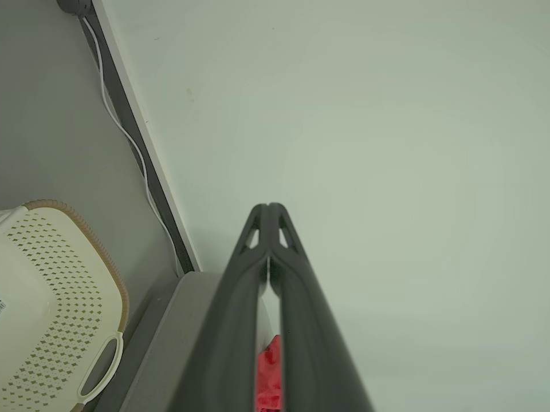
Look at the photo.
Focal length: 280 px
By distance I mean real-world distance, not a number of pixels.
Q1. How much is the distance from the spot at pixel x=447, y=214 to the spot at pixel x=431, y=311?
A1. 40.0 cm

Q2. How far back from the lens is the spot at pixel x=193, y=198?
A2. 75.3 cm

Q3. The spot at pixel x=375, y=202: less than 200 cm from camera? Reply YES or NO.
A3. YES

